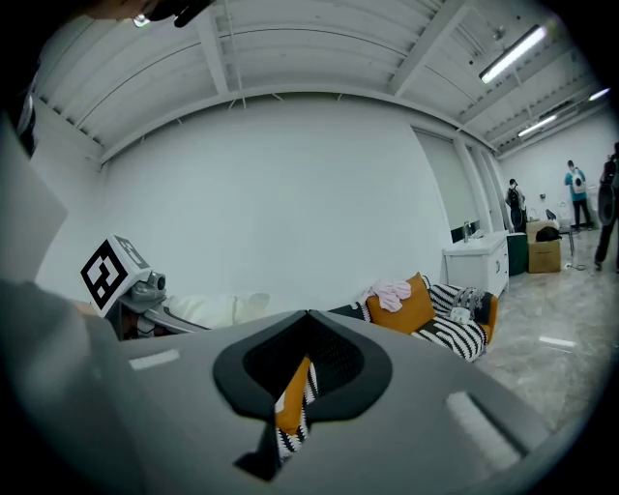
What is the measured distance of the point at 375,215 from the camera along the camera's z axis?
1.146m

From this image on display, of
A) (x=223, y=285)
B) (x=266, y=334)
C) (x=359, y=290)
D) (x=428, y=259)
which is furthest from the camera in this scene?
(x=428, y=259)

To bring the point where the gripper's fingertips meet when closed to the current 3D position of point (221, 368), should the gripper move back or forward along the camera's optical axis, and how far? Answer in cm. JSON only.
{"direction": "back", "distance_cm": 6.5}

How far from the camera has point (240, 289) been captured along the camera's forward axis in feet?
3.115

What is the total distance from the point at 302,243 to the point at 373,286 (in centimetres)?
60.3

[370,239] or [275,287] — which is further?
[370,239]

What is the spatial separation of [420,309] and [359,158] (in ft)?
4.417

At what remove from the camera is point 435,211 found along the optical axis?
1.270 m

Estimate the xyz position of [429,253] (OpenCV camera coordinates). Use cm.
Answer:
(119.2, 9.6, 120.5)

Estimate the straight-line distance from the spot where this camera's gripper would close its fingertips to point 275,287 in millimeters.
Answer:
945

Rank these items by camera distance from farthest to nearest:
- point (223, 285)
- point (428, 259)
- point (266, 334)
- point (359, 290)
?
point (428, 259)
point (359, 290)
point (223, 285)
point (266, 334)

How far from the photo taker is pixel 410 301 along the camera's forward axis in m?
0.863

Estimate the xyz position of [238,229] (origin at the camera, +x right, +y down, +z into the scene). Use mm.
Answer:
(-508, -104, 984)

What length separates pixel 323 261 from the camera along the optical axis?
1.052 meters

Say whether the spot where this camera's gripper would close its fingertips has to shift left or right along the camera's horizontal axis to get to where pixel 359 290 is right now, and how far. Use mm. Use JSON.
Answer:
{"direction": "right", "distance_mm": 393}

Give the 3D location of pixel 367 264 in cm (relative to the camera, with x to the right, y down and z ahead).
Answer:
(45.2, 15.9, 109.6)

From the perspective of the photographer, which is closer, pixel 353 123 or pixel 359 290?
pixel 359 290

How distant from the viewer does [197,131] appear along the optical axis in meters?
0.998

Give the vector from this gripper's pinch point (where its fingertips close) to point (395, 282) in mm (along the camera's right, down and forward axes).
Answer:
(590, 210, 788)

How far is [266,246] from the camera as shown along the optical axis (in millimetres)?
1003

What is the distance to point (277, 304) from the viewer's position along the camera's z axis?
97.9 cm

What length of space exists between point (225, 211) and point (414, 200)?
1682 millimetres

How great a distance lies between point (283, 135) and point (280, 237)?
2.971 ft

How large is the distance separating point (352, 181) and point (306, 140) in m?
0.544

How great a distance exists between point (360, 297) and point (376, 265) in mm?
286

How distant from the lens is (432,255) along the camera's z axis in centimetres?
120.9
